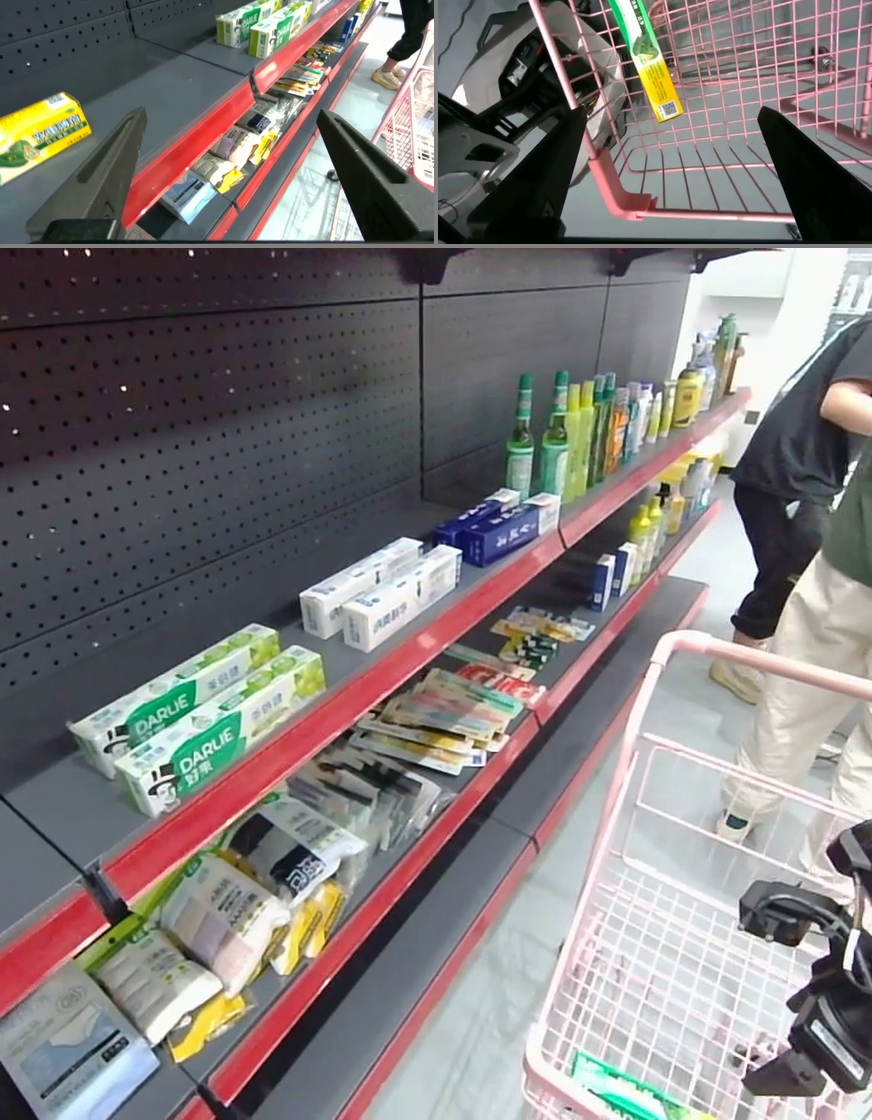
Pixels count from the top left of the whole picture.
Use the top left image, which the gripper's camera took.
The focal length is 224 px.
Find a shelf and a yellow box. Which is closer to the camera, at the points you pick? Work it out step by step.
Shelf: at (183, 88), depth ≈ 33.6 cm
Yellow box: at (44, 132), depth ≈ 23.4 cm
Comparison: 23.4 < 33.6
Closer to the camera: yellow box
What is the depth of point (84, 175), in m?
0.089
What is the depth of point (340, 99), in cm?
178.7
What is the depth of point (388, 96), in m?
1.853
